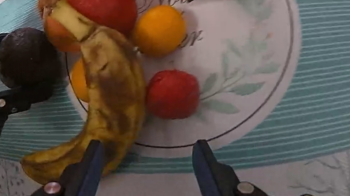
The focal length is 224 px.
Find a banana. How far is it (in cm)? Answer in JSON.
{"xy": [110, 91], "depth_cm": 11.7}
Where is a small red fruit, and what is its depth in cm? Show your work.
Position in the image: (173, 95)
Edge pixels: (173, 70), (173, 119)
Span in the image = 119 - 70 = 49 px
Real span ≈ 3.0 cm
Distance from the camera = focal length × real span / span in the image = 224 × 3.0 / 49 = 13.7 cm
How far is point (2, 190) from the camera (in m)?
0.202
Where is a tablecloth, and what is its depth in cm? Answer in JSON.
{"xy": [257, 39], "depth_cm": 13.9}
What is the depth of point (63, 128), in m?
0.182
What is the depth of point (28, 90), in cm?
15.3
